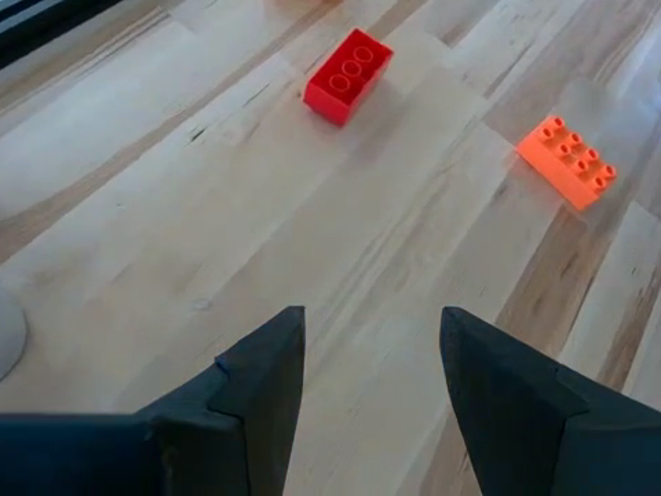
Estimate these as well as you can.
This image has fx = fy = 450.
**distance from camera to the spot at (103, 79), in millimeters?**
The spot at (103, 79) is at a depth of 274 millimeters.

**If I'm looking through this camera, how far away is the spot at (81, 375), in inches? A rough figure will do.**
The spot at (81, 375) lies at roughly 8 inches from the camera.

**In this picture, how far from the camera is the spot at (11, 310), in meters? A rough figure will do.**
The camera sees the spot at (11, 310) at a depth of 0.20 meters.

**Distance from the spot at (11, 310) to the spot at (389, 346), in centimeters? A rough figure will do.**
distance from the spot at (389, 346) to the spot at (11, 310) is roughly 18 centimeters

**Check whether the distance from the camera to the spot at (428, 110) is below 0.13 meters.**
no

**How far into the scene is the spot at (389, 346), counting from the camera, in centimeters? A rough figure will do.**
The spot at (389, 346) sits 25 centimeters from the camera.

